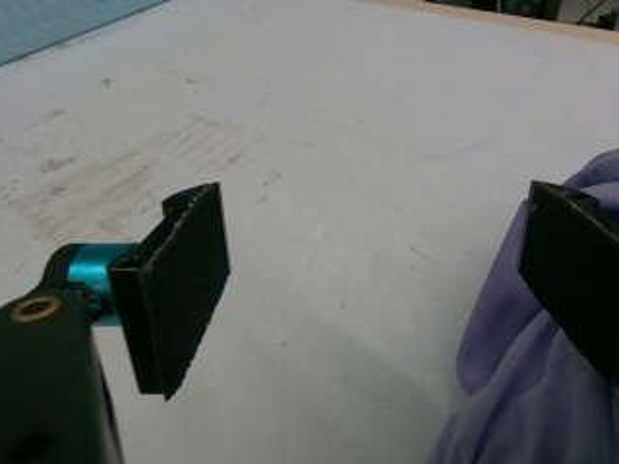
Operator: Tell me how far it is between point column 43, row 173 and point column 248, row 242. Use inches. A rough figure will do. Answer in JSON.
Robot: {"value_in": 6}
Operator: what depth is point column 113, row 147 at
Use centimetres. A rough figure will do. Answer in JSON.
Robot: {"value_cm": 29}
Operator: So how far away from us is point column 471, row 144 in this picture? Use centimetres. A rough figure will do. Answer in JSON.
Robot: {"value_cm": 24}
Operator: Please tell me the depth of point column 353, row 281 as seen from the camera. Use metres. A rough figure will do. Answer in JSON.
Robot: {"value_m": 0.18}
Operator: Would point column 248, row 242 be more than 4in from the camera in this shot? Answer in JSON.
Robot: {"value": true}
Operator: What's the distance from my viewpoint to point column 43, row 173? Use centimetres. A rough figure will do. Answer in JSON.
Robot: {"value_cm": 28}
